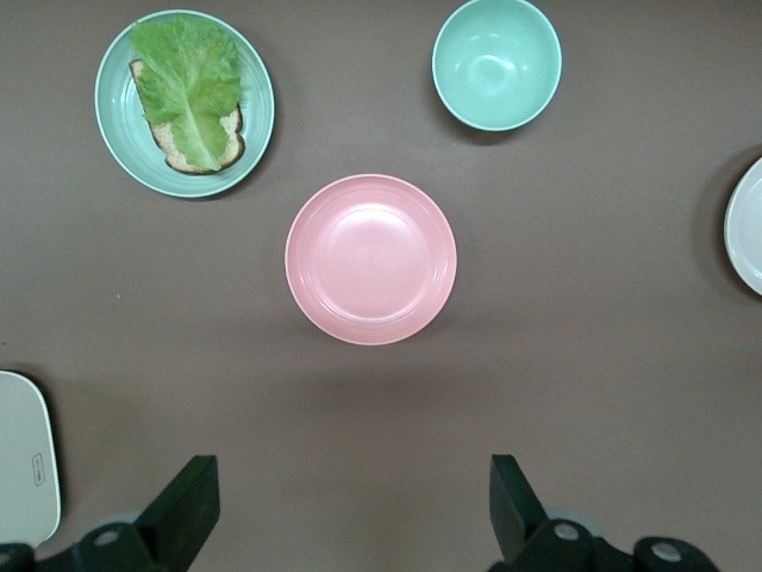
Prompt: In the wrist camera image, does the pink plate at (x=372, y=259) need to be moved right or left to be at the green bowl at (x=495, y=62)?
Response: Right.

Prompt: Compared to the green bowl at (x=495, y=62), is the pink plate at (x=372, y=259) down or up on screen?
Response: Down.

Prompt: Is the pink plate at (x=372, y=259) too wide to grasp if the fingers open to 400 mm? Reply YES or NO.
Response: NO.

